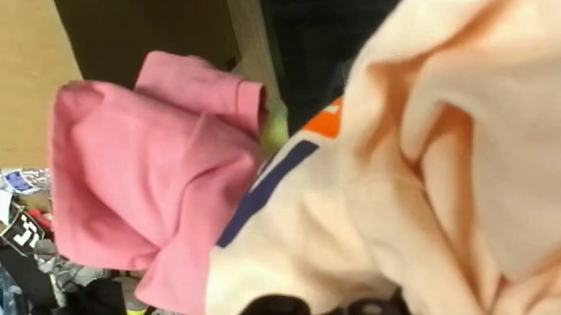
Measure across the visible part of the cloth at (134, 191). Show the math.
True size ≈ 12.4 cm
Edges: (106, 267), (186, 57)
Size in the image = √((186 - 106)² + (267 - 57)²) = 225 px
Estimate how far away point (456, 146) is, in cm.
12.9
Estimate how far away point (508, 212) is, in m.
0.124
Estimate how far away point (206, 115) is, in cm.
28.6
